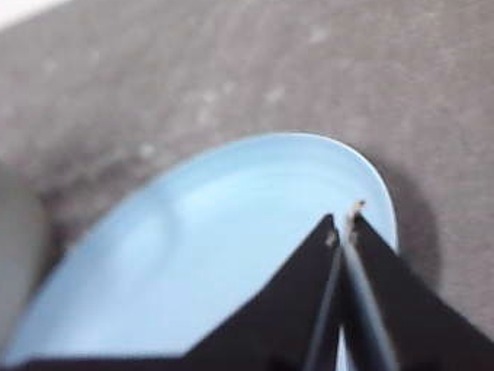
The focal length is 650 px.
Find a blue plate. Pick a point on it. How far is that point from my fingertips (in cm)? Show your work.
Where the fingertips would meet: pixel (342, 230), depth ≈ 13.4 cm
Blue plate: pixel (196, 240), depth ≈ 35.2 cm
Forward = object depth - fingertip depth = 35.2 - 13.4 = 21.8 cm
Right of the fingertips ≈ -7.8 cm
Down from the fingertips ≈ 4.7 cm
Distance = sqrt(forward^2 + right^2 + down^2) = sqrt(21.8^2 + (-7.8)^2 + 4.7^2) = 23.6 cm
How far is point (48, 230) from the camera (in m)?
0.373
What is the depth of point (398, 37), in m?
0.425
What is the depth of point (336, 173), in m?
0.324
